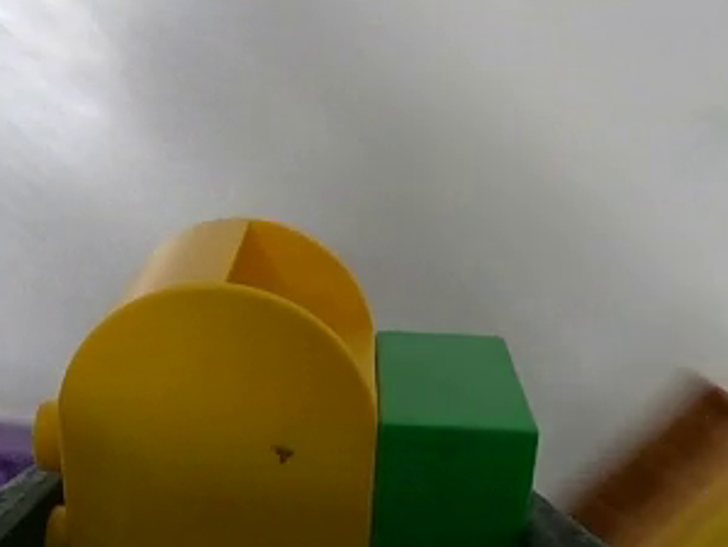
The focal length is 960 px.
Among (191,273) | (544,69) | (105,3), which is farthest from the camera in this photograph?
(544,69)

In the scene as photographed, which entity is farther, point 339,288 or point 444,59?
point 444,59

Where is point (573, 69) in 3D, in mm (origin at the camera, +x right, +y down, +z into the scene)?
(49, -48, 235)

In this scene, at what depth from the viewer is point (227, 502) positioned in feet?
0.383

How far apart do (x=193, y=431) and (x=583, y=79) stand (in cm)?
15.6

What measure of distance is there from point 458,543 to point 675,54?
16.0 centimetres

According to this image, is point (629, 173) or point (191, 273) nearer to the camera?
point (191, 273)

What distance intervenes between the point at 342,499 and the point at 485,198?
0.436 feet

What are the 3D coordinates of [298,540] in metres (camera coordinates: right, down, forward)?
(-0.008, 0.034, 0.118)

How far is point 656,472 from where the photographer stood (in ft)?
0.792

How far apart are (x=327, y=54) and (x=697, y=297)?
0.114 m

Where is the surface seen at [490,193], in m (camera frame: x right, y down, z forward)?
(0.030, -0.019, 0.237)

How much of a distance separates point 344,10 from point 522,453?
0.136m

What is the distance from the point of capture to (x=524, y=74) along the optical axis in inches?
9.18

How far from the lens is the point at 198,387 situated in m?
0.113

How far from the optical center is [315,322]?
4.38 inches

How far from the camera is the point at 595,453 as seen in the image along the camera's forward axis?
0.257 meters

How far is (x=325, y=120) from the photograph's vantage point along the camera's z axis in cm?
22.7

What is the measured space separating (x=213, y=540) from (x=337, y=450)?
2.0 cm

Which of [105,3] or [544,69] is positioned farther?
[544,69]

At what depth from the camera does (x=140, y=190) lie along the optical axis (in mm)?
222

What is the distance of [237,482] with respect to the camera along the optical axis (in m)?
0.116

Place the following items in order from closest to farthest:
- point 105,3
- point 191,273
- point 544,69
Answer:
point 191,273
point 105,3
point 544,69
